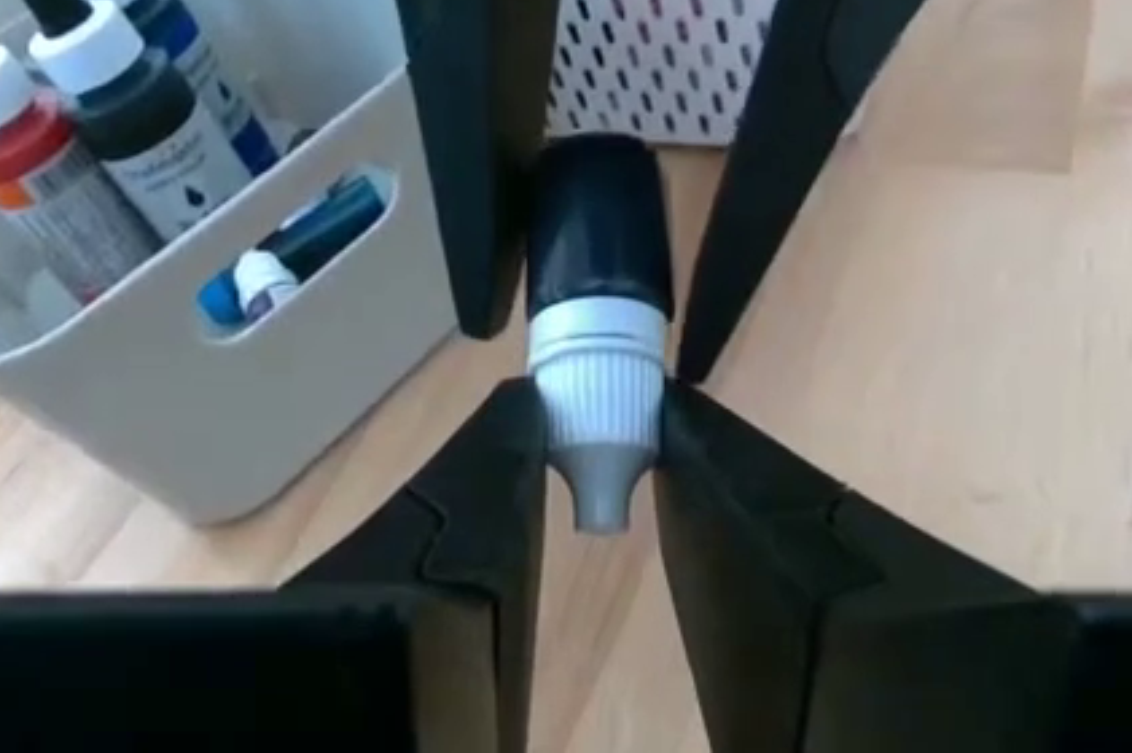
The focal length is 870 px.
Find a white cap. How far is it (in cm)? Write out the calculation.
Location: (92, 52)
Edges: (45, 74), (131, 23)
Size in pixels = √((131 - 45)² + (74 - 23)²) = 100 px
Physical size ≈ 2.7 cm
Depth = focal length · physical size / size in pixels = 870 · 2.7 / 100 = 23.5 cm
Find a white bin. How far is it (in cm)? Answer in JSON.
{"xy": [205, 412], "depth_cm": 20.2}
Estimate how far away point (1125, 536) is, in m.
0.163
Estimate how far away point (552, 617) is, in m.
0.185
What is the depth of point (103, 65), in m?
0.240
